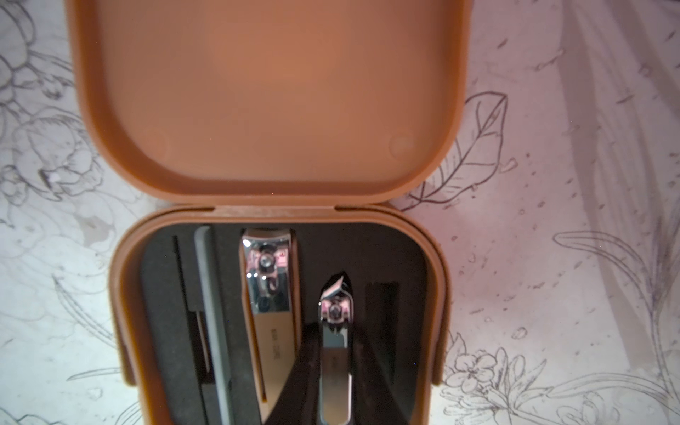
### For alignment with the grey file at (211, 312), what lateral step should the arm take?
Probably 4.3 cm left.

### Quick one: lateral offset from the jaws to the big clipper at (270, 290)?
2.2 cm left, roughly.

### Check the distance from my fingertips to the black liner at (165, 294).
approx 6.4 cm

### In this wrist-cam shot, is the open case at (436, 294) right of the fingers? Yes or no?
yes

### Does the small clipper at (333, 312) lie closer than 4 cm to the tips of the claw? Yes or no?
yes

